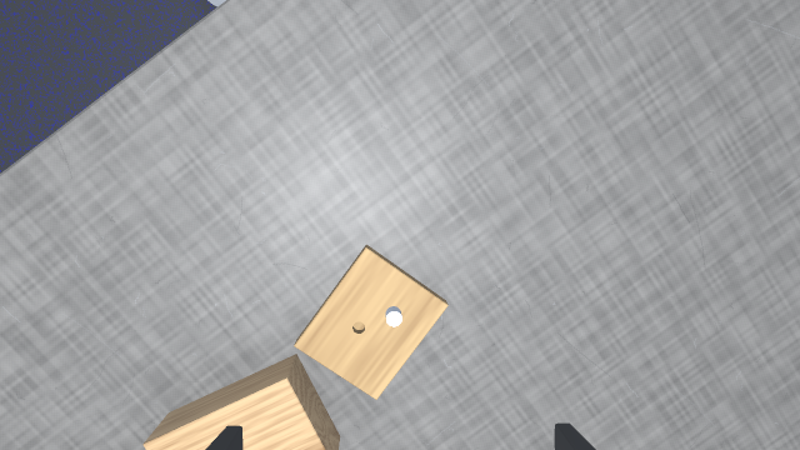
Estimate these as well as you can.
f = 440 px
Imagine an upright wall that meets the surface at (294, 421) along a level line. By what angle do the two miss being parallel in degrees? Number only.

90

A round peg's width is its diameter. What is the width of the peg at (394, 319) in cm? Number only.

1

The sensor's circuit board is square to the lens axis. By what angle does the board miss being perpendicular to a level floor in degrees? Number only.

81

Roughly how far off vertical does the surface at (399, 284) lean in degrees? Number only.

90

